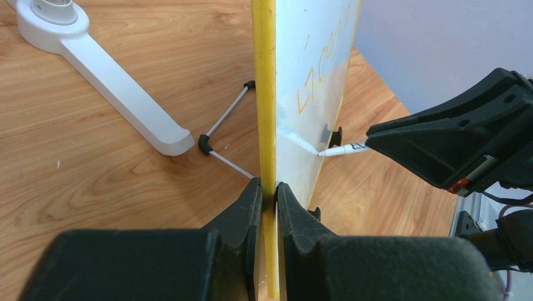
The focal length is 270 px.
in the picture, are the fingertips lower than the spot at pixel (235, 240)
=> No.
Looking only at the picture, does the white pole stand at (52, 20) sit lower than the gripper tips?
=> No.
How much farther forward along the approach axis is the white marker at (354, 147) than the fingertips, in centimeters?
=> Around 10.0 centimeters forward.
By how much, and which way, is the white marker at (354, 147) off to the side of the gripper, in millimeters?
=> From here, 82 millimeters to the right.
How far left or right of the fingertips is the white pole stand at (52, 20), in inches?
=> My estimate is 8.3 inches to the left.
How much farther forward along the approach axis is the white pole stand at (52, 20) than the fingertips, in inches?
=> I'd say 6.9 inches.
